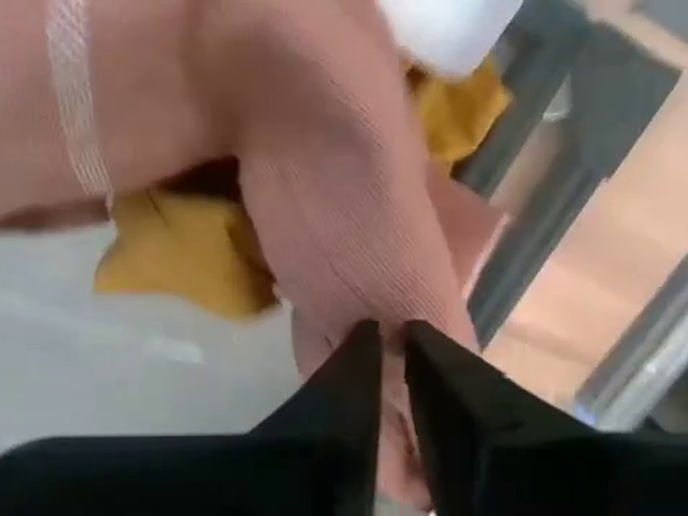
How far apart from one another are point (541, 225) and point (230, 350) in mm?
201

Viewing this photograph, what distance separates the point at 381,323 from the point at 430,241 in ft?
0.076

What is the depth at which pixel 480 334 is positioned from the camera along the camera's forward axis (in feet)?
0.970

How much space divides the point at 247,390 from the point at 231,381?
12 millimetres

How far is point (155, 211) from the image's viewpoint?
0.428 feet

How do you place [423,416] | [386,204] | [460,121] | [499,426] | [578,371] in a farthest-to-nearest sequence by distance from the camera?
[578,371]
[460,121]
[386,204]
[423,416]
[499,426]

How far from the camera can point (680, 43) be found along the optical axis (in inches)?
9.86

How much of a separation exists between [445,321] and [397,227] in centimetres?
2.6

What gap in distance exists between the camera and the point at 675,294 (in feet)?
1.056

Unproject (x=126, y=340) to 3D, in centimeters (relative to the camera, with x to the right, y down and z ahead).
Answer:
(-12.4, 4.7, 26.7)

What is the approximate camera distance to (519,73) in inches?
9.40

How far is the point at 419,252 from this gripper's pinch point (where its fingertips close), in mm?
21

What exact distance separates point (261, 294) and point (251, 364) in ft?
0.542

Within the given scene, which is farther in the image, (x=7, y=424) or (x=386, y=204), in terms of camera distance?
(x=7, y=424)

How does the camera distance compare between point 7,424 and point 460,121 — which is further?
point 7,424

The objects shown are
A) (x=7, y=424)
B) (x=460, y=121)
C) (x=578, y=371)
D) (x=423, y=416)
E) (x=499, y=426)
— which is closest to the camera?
(x=499, y=426)

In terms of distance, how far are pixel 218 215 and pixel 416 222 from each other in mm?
54

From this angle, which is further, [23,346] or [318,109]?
[23,346]

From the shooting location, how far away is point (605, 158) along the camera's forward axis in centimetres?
26.5

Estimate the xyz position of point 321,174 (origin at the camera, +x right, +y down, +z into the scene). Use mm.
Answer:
(-5, -20, 111)

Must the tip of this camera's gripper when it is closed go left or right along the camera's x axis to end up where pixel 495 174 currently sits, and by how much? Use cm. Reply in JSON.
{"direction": "right", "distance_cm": 7.1}

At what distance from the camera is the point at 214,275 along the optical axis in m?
0.134

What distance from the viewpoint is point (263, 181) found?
11.6 cm

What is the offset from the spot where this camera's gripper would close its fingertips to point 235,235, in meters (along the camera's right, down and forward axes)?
(-0.042, -0.025, 0.021)

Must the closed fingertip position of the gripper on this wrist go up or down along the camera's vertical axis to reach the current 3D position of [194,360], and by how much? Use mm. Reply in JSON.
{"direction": "down", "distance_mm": 43}

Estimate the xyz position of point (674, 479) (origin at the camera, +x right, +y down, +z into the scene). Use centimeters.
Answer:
(2.5, 1.7, 3.5)

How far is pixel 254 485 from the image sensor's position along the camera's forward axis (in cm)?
3.6
